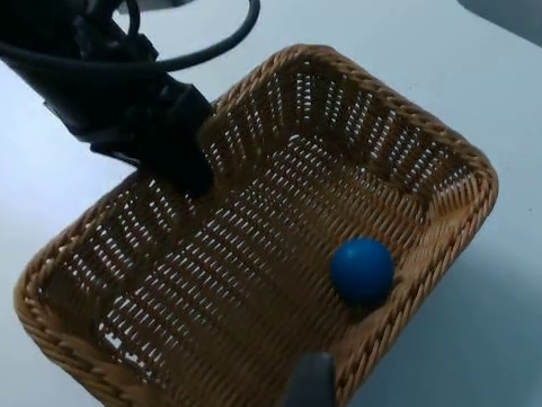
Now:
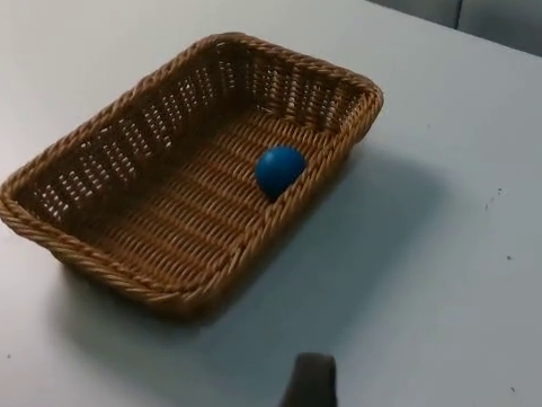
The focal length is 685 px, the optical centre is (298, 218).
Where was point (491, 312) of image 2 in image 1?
out of view
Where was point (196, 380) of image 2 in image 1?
out of view
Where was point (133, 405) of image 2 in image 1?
out of view
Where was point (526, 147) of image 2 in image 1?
out of view
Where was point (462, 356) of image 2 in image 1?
out of view
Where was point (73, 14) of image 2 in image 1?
out of view
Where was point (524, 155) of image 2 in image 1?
out of view
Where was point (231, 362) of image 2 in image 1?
out of view
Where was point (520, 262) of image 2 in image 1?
out of view
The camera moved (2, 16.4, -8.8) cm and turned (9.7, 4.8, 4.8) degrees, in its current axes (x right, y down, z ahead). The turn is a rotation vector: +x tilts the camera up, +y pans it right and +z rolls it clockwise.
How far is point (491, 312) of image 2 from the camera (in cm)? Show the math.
Same point in image 1: out of view, so can't triangulate
Depth by eye ≈ 50.6 cm
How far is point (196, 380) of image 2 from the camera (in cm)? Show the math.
Same point in image 1: out of view, so can't triangulate
Depth by eye ≈ 46.3 cm
